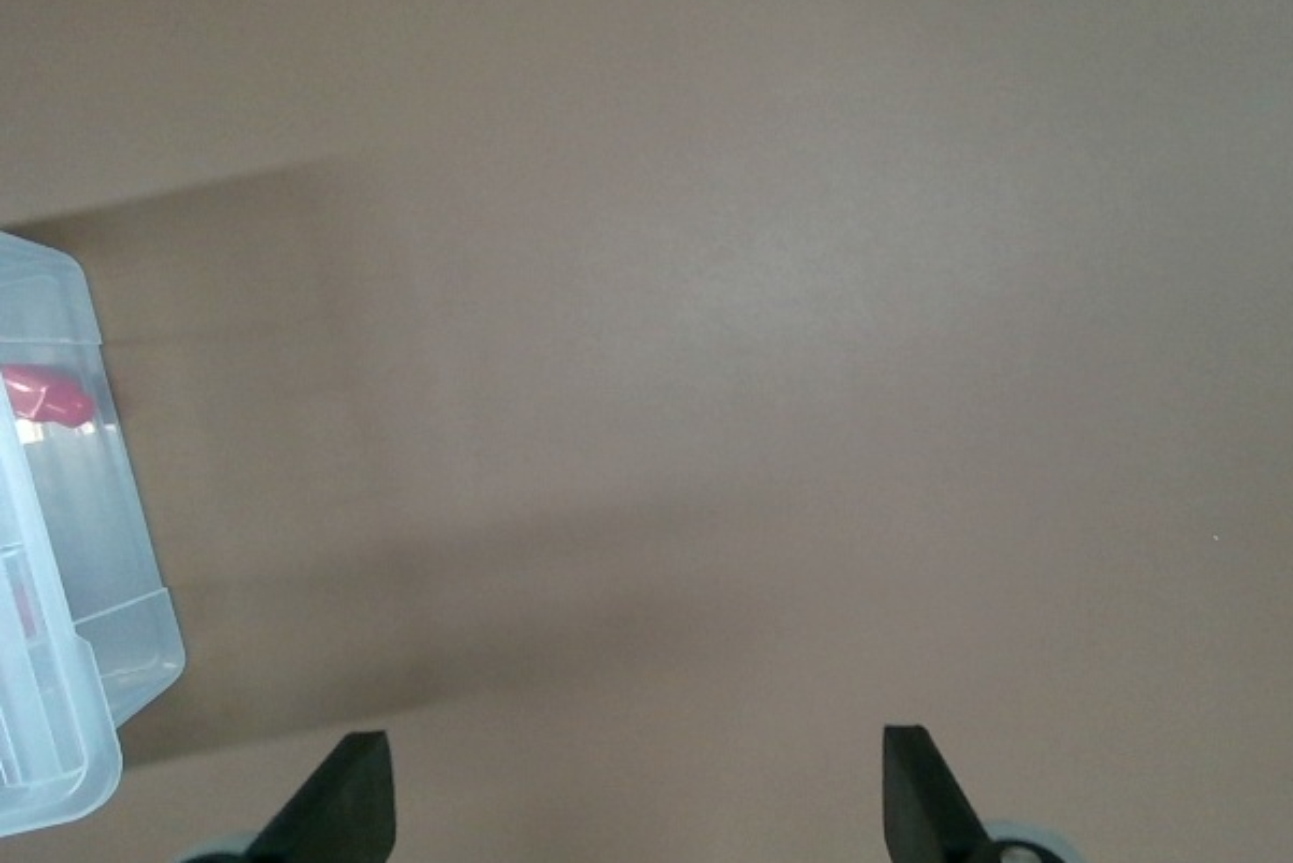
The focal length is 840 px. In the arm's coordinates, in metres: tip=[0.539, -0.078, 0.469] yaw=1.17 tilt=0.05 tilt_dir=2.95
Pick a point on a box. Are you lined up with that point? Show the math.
Box: at (74, 678)
Spot straight below the gripper: (680, 479)
Error right in the image: about -0.331 m
Error up in the image: about -0.087 m
Image right, in the arm's axes = (cos(yaw), sin(yaw)) = (cos(1.17), sin(1.17)) = (0.390, 0.921)
Image up, in the arm's axes = (-sin(yaw), cos(yaw)) = (-0.921, 0.390)
Move = error right * image right + error up * image up = -0.331 * (0.390, 0.921) + (-0.087) * (-0.921, 0.390) = (-0.049, -0.339) m
New position = tip + move = (0.539, -0.078) + (-0.049, -0.339) = (0.490, -0.417) m
Length of the move = sqrt((-0.049)^2 + (-0.339)^2) = 0.343 m
Lined up (within 0.02 m)? 0.343 >= 0.02, so no
